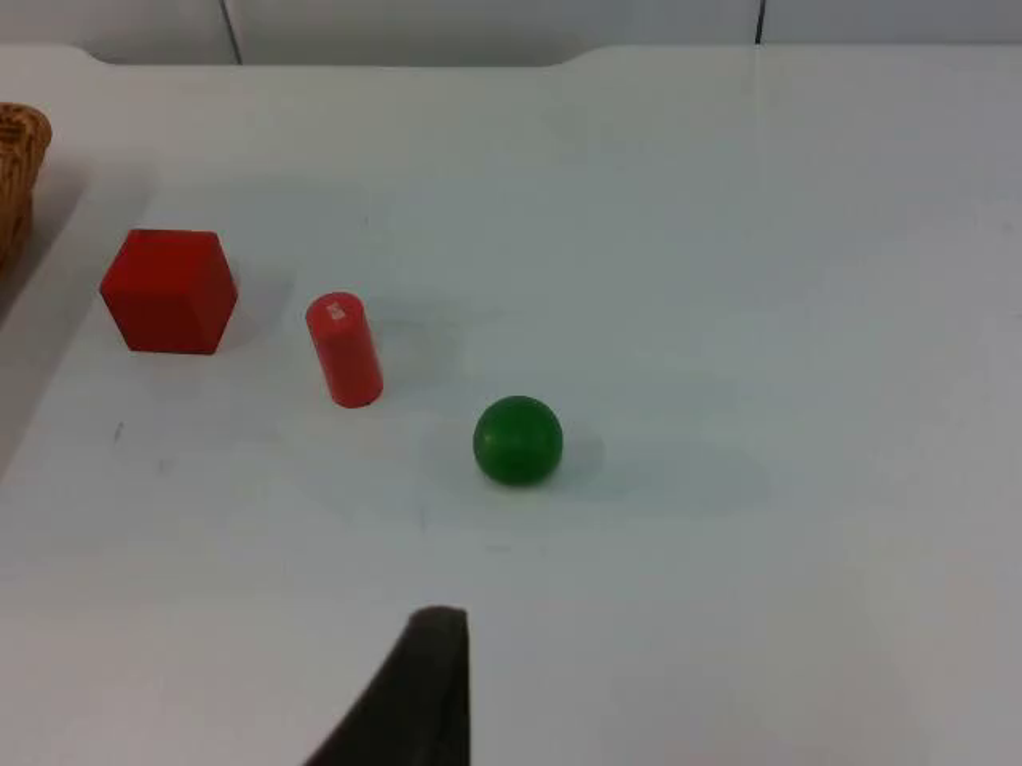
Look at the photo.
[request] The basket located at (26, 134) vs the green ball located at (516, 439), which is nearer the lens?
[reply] green ball
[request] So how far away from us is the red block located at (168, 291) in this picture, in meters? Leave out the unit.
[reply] 0.511
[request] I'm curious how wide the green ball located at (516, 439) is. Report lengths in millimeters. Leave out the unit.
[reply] 42
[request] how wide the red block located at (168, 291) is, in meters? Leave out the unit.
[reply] 0.074
